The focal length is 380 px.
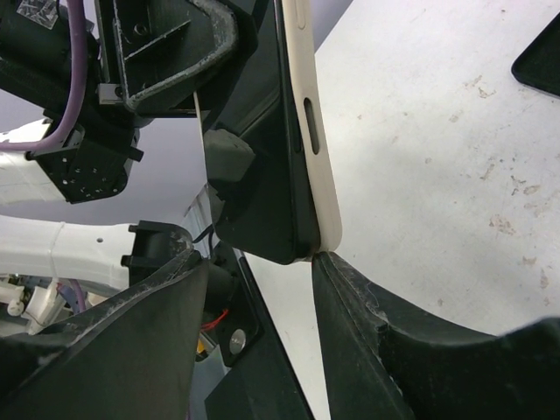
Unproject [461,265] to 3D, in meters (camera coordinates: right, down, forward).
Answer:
(0.141, 0.043, 0.299)

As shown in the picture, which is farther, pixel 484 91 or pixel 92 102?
pixel 484 91

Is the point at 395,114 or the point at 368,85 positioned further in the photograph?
the point at 368,85

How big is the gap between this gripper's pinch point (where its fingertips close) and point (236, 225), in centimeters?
2.5

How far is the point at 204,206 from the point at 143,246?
29.7 cm

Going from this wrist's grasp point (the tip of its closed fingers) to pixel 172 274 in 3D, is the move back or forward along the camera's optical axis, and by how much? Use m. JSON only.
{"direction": "back", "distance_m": 0.040}

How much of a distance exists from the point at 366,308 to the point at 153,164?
684 millimetres

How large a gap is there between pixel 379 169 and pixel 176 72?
285 millimetres

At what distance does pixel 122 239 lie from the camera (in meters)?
0.428

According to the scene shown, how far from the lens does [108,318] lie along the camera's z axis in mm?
76

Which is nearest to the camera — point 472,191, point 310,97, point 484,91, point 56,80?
point 310,97

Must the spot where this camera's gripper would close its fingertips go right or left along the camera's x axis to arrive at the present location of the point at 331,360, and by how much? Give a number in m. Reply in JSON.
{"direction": "right", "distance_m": 0.024}

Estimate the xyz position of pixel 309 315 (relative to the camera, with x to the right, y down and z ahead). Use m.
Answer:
(0.030, 0.110, 0.397)

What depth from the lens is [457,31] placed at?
0.413 m

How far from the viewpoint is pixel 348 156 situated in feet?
1.516

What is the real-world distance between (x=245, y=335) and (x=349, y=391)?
37.9cm

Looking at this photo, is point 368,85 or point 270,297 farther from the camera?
point 368,85

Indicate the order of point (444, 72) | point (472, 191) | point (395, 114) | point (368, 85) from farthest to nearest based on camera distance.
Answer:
point (368, 85) → point (395, 114) → point (444, 72) → point (472, 191)

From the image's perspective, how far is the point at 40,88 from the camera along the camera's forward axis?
25.4 cm

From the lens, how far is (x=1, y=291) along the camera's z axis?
126.2cm

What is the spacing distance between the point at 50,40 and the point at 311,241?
22.6cm

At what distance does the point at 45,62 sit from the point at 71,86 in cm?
2.1

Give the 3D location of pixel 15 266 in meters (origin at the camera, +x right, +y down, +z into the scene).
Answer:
(-0.286, 0.061, 0.396)

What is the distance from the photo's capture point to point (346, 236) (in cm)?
40.7

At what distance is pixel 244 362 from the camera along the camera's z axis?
0.437 m

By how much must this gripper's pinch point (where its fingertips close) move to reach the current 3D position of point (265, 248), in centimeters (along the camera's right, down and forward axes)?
(0.3, -0.3, 0.6)

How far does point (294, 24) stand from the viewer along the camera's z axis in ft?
0.410
